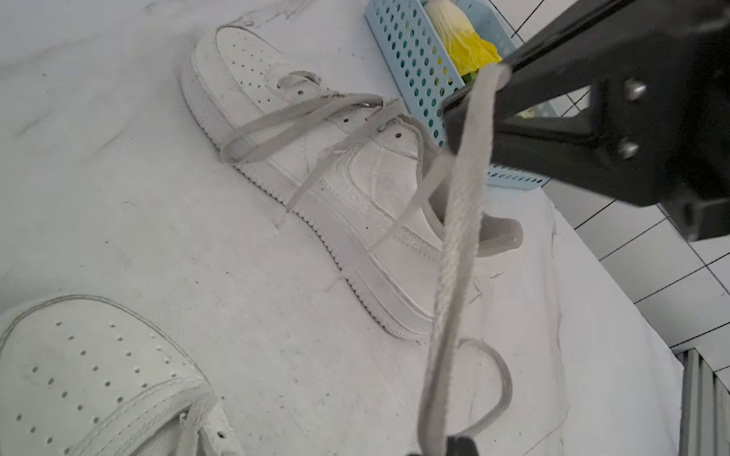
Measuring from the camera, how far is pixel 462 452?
8.7 centimetres

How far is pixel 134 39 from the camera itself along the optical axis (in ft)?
1.189

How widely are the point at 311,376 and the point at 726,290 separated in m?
0.586

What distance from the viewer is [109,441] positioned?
0.600ft

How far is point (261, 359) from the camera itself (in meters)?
0.291

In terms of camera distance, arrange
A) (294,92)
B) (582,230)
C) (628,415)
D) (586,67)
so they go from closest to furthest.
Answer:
(586,67) → (294,92) → (628,415) → (582,230)

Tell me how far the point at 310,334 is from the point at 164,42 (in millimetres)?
246

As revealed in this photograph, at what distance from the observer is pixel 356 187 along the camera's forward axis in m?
0.306

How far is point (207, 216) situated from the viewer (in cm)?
32.1

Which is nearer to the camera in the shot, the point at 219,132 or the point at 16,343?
the point at 16,343

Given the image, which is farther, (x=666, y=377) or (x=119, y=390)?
(x=666, y=377)

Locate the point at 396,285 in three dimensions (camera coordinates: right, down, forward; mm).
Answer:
(23, 37, 320)

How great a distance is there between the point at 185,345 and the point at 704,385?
25.55 inches

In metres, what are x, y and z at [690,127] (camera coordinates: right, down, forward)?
(0.095, -0.027, 0.125)

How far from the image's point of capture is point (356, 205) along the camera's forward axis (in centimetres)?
31.1

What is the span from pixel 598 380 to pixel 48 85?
531 mm

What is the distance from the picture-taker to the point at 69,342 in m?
0.198

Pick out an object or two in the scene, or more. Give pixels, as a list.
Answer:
- flat grey lace (451,256)
